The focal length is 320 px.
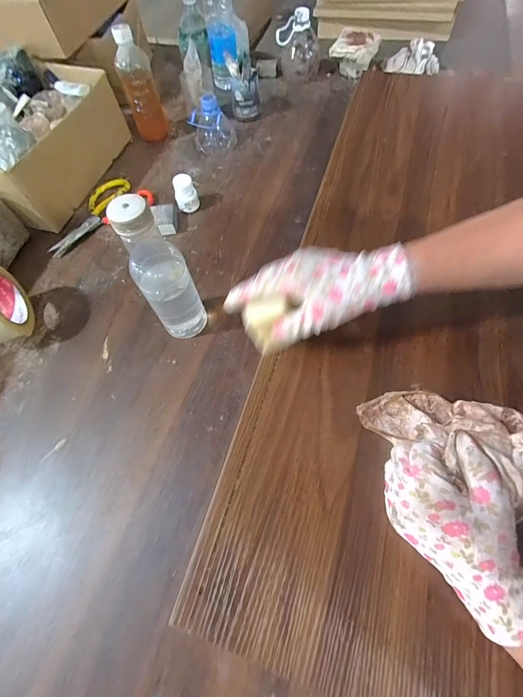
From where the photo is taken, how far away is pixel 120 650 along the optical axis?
0.315 metres

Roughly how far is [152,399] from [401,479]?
0.317 meters

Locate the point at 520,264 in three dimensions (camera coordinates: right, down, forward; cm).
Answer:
(23.1, -7.5, 28.2)

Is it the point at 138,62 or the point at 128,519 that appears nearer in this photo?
the point at 128,519

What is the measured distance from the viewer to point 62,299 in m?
0.514

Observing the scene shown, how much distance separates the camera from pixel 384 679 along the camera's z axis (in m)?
0.252

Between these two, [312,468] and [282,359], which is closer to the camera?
[312,468]

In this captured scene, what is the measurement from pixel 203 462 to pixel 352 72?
2.976 feet

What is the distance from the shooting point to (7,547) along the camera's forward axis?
361 millimetres

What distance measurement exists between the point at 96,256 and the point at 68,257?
0.050 meters

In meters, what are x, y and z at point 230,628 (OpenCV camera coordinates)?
(-0.027, 0.242, 0.273)

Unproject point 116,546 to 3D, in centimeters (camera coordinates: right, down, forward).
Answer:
(-16.6, 22.6, 36.3)

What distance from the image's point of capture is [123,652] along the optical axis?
12.37 inches

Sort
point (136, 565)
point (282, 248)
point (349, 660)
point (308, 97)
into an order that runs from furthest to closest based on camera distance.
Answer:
1. point (308, 97)
2. point (282, 248)
3. point (136, 565)
4. point (349, 660)

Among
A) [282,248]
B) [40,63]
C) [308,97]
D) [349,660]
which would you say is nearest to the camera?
[349,660]

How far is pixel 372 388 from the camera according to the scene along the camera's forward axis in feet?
1.201

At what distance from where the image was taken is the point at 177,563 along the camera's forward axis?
34.9 cm

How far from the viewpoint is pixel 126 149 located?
67.4 cm

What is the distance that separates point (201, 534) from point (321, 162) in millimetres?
670

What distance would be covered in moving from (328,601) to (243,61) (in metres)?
0.896

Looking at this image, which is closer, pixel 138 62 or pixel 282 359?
pixel 282 359

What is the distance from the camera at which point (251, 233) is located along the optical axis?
0.559 meters

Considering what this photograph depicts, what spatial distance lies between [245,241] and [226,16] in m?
0.540
